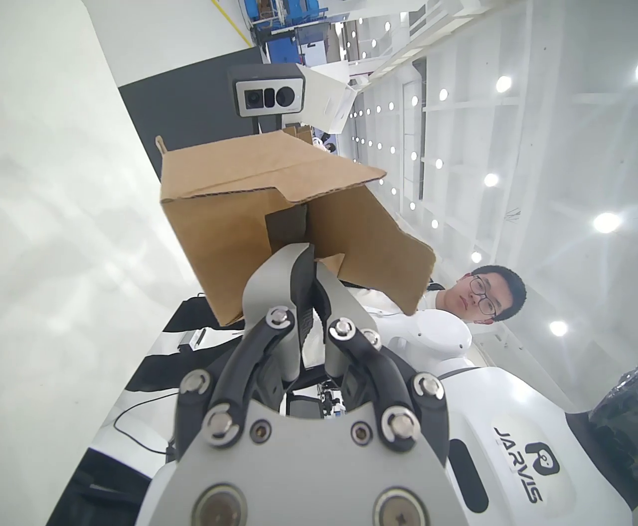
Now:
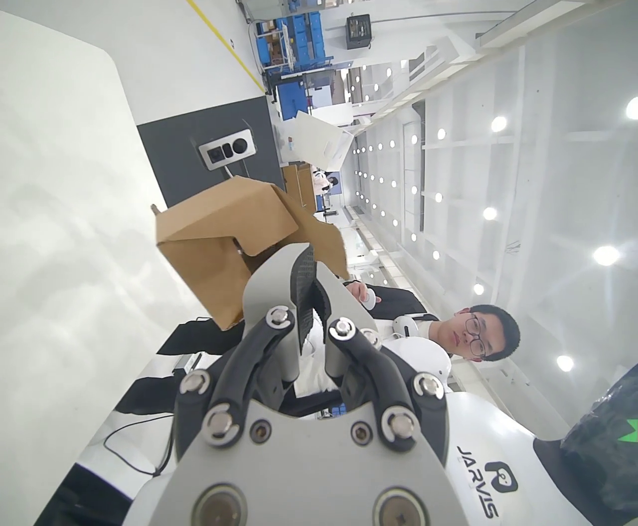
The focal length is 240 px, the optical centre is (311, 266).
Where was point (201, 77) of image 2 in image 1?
[184, 33]
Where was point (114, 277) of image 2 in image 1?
[108, 258]
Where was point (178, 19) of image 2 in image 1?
out of view
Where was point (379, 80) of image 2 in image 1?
[377, 35]
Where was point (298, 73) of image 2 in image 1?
[289, 27]
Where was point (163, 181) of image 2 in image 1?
[151, 150]
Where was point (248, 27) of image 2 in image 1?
out of view
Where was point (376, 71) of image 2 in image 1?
[374, 25]
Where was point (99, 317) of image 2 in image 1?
[95, 303]
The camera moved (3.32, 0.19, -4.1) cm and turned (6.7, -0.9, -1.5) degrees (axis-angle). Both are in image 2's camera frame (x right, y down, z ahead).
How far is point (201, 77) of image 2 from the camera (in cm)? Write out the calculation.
Match in image 1: (184, 33)
Lens distortion: too large to triangulate
Estimated depth: about 233.9 cm
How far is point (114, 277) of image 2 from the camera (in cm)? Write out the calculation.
Match in image 1: (108, 258)
Lens distortion: too large to triangulate
Estimated depth: about 41.6 cm
